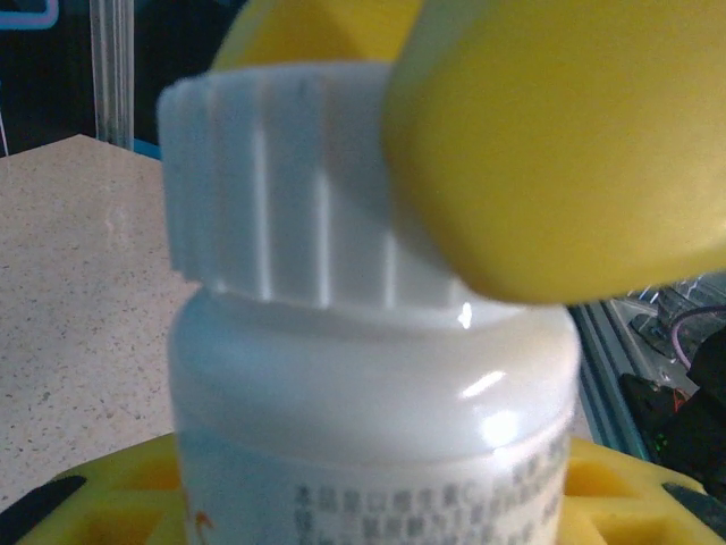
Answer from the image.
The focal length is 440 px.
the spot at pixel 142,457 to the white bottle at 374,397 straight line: 5.0cm
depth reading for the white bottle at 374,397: 4.6cm
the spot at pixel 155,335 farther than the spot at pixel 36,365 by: 5.3cm
